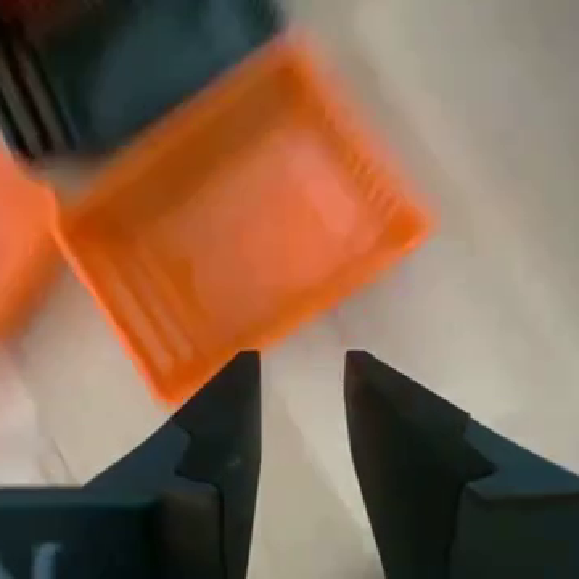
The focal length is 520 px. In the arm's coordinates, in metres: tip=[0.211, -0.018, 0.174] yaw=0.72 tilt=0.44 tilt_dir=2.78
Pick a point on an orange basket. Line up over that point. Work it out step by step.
Orange basket: pixel (246, 225)
Spot straight below the gripper: (347, 332)
Offset right in the picture: about -0.059 m
Offset up in the picture: about 0.062 m
Picture right, in the arm's axes = (cos(yaw), sin(yaw)) = (cos(0.72), sin(0.72)) = (0.752, 0.659)
Picture up, in the arm's axes = (-sin(yaw), cos(yaw)) = (-0.659, 0.752)
Move = offset right * picture right + offset up * picture up = -0.059 * (0.752, 0.659) + 0.062 * (-0.659, 0.752) = (-0.085, 0.008) m
Goal = tip + move = (0.211, -0.018) + (-0.085, 0.008) = (0.126, -0.010) m
Length of the move = sqrt((-0.085)^2 + 0.008^2) = 0.085 m
Lined up to begin with (within 0.02 m)? 0.085 >= 0.02, so no
